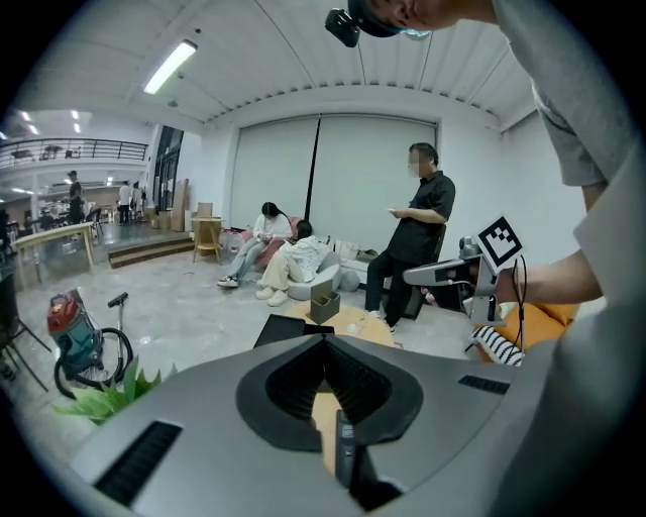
Prompt: depth from camera for pixel 213,312
A. 1.17 m
B. 0.64 m
Response: A.

Prompt: depth from camera for pixel 309,178
A. 0.48 m
B. 1.02 m
C. 2.19 m
D. 4.69 m
Response: C.

Prompt: depth from camera for pixel 192,190
A. 1.89 m
B. 2.78 m
Response: B.

Prompt: depth from camera for pixel 249,137
A. 0.63 m
B. 2.31 m
C. 1.21 m
D. 0.33 m
Response: B.

